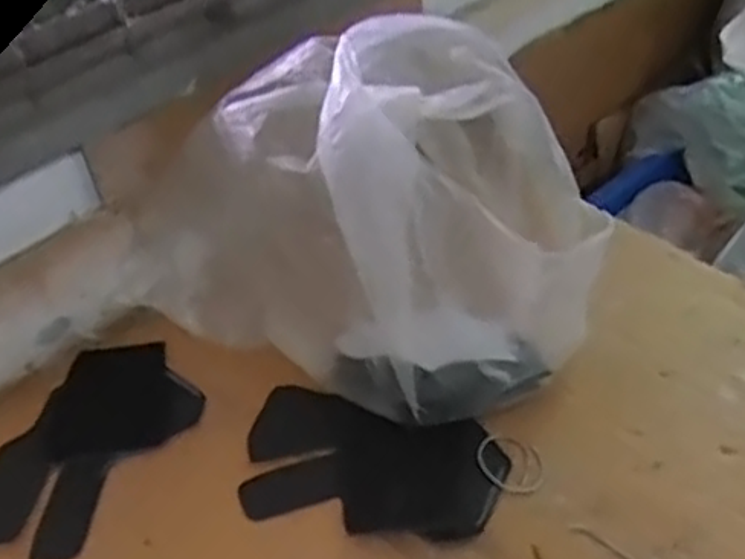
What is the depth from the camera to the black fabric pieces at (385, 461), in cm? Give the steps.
Opposite edges: (248, 454), (500, 491)
Actual size across the line of sight ≈ 18.4 cm
Size in pixels = √((500 − 248)² + (491 − 454)²) = 255 px
Focal length ≈ 950 px
Distance from the camera = focal length × actual size / size in pixels = 950 × 18.4 / 255 = 68.5 cm
